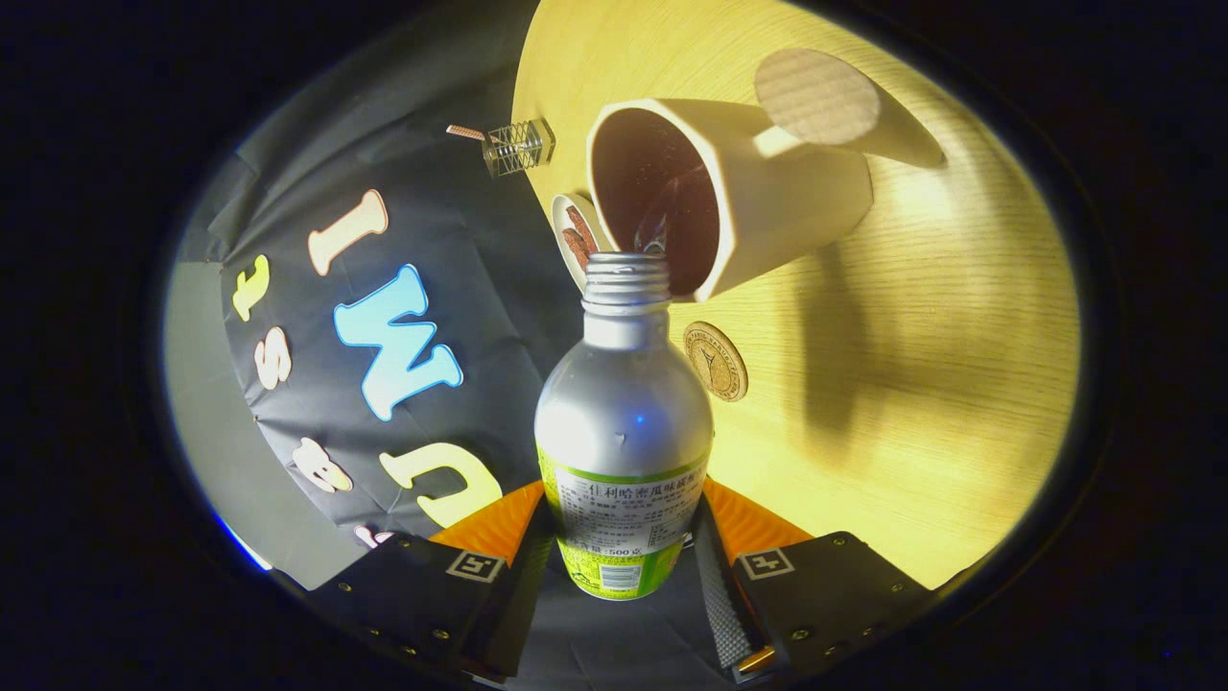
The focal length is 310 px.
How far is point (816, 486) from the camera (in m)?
0.29
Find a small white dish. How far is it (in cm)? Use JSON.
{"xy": [575, 237], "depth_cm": 44.3}
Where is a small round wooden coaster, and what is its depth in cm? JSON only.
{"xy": [716, 361], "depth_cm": 35.9}
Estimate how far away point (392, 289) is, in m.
0.60
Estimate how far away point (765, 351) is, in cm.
28.0
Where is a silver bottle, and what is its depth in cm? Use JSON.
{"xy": [623, 414], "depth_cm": 8.7}
